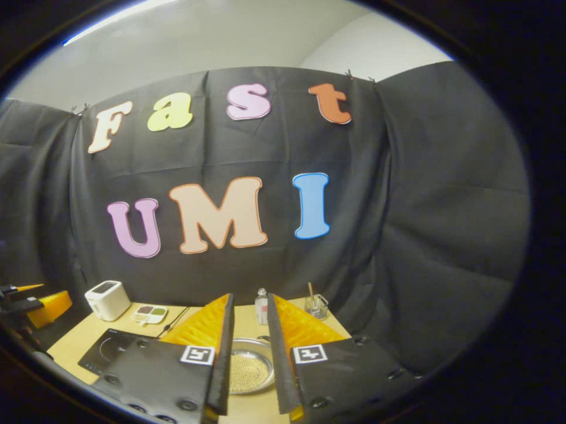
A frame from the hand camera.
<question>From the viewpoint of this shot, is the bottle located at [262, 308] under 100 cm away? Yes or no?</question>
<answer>Yes.</answer>
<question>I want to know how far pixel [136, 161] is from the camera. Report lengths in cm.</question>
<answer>67.0 cm.</answer>
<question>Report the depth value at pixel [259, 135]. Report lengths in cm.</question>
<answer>81.0 cm.</answer>
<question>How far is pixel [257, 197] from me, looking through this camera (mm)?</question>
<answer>805 mm.</answer>
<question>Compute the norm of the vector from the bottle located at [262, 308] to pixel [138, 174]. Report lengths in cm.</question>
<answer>85.8 cm.</answer>
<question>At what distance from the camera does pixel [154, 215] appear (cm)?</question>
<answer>69.2 cm.</answer>
